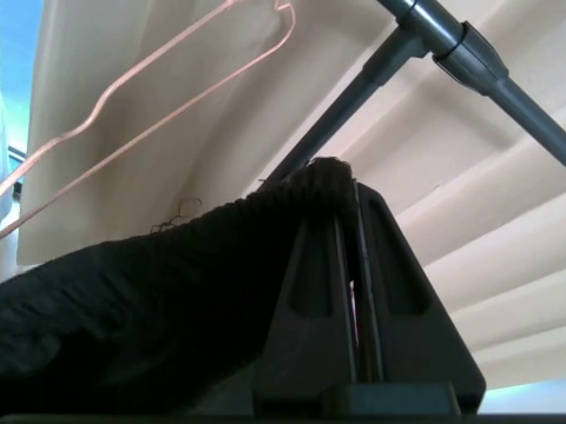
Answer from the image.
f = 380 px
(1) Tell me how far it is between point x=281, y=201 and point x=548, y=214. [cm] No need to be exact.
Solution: 65 cm
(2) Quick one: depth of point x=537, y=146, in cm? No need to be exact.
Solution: 53 cm
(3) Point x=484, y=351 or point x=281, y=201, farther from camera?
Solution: point x=484, y=351
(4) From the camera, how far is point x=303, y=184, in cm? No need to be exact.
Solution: 12 cm
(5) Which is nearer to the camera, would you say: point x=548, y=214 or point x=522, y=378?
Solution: point x=548, y=214
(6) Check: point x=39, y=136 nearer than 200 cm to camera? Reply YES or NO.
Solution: YES
